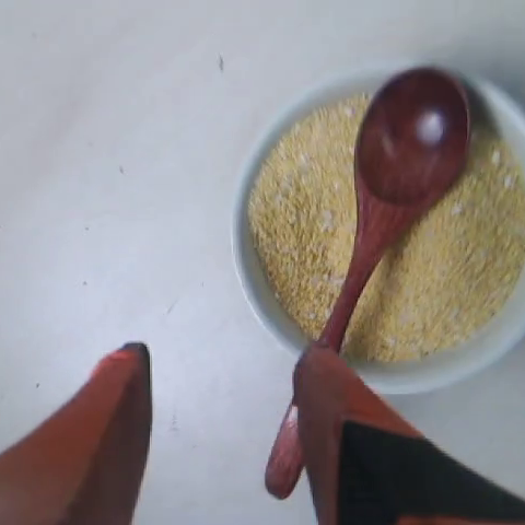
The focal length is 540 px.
Prompt: If this image were split down the middle into two tiles, which tile would hold the part of the bowl at [456, 363], right or left?
A. left
B. right
Response: B

Prompt: If I pad the canvas so the bowl at [456, 363] ends up centred, which side needs the extra padding, right or left?
A. right
B. left
Response: A

